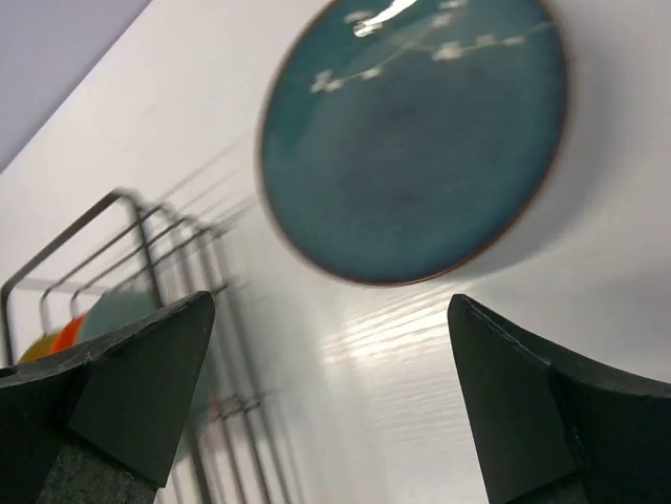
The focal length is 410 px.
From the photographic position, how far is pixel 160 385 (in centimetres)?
10.7

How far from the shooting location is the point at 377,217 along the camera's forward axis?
0.901 feet

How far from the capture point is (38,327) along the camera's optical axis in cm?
61.2

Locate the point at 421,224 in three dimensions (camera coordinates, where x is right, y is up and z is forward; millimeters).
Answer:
(48, 15, 255)

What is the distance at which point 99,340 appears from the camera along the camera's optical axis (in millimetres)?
96

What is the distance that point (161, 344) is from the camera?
0.353 ft

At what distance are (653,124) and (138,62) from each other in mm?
554

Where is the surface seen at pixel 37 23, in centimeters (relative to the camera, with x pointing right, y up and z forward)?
(-38.3, 28.0, 50.8)

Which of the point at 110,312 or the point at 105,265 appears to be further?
the point at 105,265

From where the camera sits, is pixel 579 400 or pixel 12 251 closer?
pixel 579 400

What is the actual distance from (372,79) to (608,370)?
262mm

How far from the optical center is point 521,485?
8.7cm

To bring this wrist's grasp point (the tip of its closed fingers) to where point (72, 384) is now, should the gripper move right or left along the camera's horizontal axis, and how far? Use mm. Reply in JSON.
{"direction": "left", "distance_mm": 43}

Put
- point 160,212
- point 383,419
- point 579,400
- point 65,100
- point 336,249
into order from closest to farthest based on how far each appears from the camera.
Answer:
1. point 579,400
2. point 336,249
3. point 383,419
4. point 160,212
5. point 65,100

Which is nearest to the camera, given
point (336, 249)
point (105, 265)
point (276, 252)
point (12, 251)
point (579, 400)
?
point (579, 400)

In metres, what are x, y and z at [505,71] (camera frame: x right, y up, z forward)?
(0.093, 0.102, 0.235)

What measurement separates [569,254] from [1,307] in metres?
0.533

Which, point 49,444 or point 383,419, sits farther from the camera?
point 383,419

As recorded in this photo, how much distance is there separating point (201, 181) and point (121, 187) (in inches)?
6.21

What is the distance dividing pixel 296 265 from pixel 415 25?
205mm

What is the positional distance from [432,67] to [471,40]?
1.11 inches

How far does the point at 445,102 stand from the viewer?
260mm

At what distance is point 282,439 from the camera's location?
0.352 m

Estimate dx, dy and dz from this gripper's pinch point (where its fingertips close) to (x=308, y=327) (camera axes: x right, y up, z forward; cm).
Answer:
(-2.4, -4.7, 19.8)

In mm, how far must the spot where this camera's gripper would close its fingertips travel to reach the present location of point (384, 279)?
110

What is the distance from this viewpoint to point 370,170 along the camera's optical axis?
28.7 centimetres

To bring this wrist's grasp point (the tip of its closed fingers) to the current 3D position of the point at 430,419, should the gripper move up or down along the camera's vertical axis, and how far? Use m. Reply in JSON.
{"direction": "down", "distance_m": 0.099}
